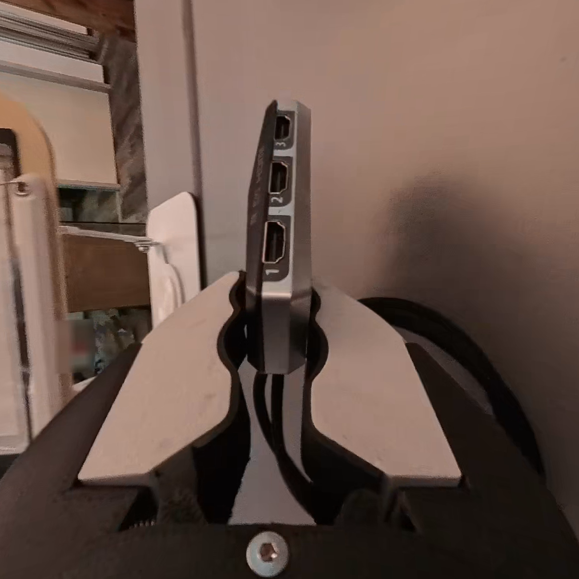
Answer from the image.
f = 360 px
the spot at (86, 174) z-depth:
351.4 cm
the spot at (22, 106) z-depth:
26.9 cm
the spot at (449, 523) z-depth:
5.6 cm
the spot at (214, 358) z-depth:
8.7 cm
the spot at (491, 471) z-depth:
6.4 cm
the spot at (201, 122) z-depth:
33.2 cm
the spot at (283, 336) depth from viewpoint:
9.9 cm
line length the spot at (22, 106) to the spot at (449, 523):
35.6 cm
